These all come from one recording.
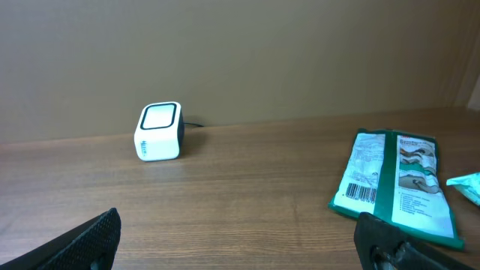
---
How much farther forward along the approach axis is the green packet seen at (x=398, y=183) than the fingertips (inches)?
8 inches ahead.
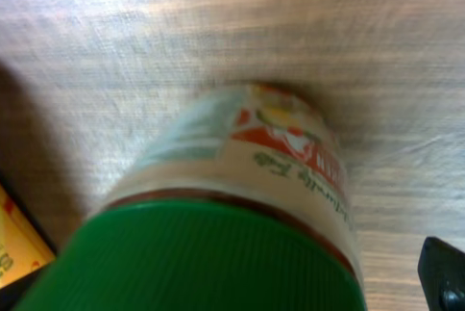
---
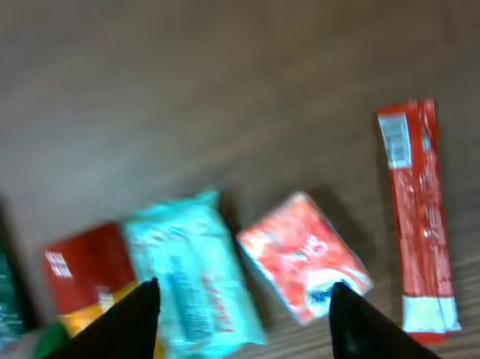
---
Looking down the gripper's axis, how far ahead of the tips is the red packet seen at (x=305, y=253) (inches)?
Looks like 4 inches.
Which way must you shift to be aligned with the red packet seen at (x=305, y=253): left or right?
Going by the photo, right.
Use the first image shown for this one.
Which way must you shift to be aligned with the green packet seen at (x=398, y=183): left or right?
Going by the photo, right.
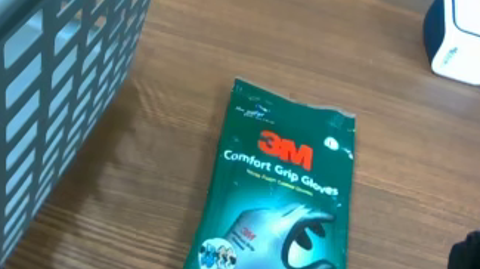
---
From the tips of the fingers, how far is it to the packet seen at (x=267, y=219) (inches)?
Close to 13 inches.
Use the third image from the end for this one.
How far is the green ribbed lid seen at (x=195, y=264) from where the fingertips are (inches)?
Looks like 2 inches.
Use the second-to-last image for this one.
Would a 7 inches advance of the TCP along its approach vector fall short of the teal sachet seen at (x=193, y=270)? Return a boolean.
False
